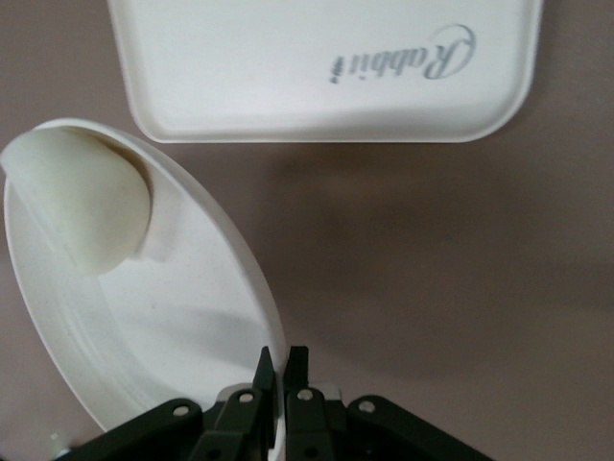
### the plate at (192, 307) further than 40 centimeters from cam
(yes/no)
no

### How far back from the lens is the bun at (82, 196)? Report lengths in centimeters. Roughly is fine. Just the number.
14

### What is the depth separation between the spot at (209, 230) and the spot at (182, 46), the farther of the two? Report lengths in centimeters. Roughly is fine. Just the number.
14

### What distance is the spot at (121, 54) from the camera at? Report lengths in centimeters. Roughly is fine. Just the number.
31

